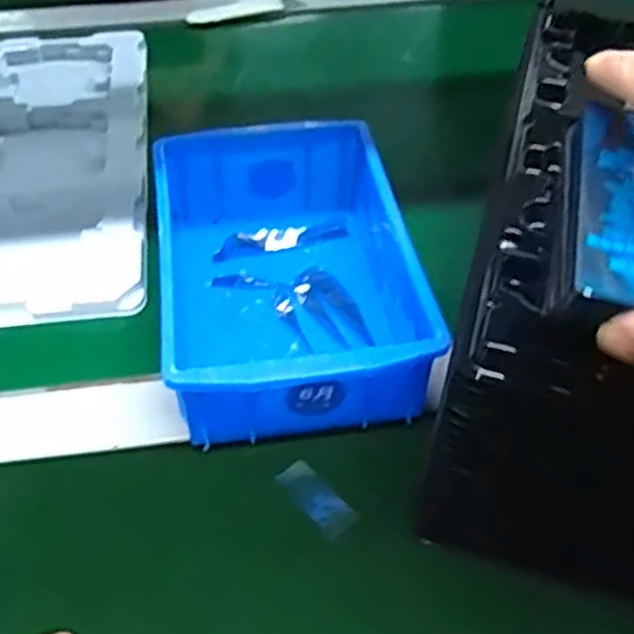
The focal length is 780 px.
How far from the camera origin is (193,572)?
0.355 meters

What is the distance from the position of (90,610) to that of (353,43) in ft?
1.691

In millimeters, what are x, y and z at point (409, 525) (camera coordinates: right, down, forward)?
(43, 98, 370)

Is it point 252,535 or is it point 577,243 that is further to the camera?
point 252,535

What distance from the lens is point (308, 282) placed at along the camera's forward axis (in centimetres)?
46.7

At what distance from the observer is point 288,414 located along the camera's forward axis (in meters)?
0.388

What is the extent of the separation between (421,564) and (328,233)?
226 mm

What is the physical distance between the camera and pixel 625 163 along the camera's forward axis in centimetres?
24.7

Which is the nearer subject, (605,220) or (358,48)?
(605,220)

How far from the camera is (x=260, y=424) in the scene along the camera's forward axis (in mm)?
388

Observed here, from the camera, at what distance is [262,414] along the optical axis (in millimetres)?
383

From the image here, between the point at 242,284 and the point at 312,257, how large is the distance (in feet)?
0.156

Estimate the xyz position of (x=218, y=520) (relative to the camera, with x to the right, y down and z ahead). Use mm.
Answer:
(-48, 98, 374)

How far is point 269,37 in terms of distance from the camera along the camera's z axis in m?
0.693

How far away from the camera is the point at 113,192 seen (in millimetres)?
524

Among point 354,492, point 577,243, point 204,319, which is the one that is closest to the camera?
point 577,243

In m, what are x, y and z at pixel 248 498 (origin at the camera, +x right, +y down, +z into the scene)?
(-0.034, 0.089, 0.382)

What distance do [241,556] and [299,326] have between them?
14.0cm

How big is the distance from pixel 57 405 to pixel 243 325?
112 millimetres

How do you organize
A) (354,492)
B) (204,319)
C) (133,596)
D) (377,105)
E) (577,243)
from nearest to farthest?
(577,243)
(133,596)
(354,492)
(204,319)
(377,105)

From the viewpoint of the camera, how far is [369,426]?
40.1 centimetres

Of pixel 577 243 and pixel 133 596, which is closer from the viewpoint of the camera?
pixel 577 243

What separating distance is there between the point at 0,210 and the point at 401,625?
370mm
